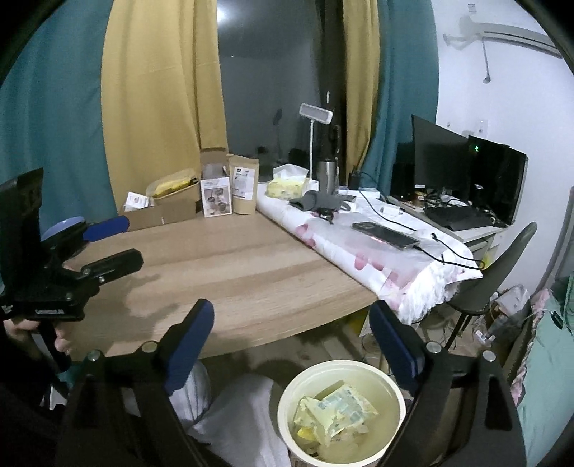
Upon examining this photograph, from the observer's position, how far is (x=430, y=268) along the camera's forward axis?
377mm

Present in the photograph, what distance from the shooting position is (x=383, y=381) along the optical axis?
1.111ft

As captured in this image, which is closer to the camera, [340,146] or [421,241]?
[421,241]

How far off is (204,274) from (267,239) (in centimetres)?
19.3

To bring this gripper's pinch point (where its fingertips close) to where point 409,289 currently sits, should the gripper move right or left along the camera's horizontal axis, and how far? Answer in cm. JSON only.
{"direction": "right", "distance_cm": 21.3}

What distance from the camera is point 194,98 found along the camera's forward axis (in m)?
0.551

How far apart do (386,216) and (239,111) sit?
2.355ft

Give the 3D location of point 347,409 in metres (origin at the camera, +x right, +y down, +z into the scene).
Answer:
(0.119, 0.355, 0.346)

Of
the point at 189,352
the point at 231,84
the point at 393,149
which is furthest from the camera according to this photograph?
the point at 393,149

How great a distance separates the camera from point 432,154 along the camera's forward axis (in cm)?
79.1

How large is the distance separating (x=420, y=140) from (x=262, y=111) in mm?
697

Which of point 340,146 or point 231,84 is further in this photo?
point 340,146

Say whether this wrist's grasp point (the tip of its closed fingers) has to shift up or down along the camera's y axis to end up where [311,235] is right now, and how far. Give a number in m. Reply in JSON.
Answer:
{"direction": "up", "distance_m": 0.046}

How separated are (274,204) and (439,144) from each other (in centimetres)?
83.8

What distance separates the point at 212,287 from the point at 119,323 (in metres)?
0.191

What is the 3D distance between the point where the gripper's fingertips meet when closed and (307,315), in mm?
219

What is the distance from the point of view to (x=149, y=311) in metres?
0.303

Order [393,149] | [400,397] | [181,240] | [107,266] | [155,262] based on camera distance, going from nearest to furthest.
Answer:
[107,266] → [400,397] → [155,262] → [181,240] → [393,149]

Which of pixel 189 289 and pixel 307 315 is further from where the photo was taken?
pixel 189 289

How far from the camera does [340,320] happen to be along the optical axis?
1.189m

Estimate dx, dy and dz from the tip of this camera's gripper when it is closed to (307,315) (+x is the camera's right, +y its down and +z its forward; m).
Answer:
(0.026, 0.083, 0.202)

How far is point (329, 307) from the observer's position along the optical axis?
0.346 metres

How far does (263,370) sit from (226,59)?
1.391m

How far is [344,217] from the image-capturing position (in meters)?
0.575

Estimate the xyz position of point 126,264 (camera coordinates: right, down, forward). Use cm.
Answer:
(-12.3, 1.9, 13.1)

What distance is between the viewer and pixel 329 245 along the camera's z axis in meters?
0.466

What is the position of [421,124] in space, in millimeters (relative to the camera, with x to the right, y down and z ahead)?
(566, -494, 726)
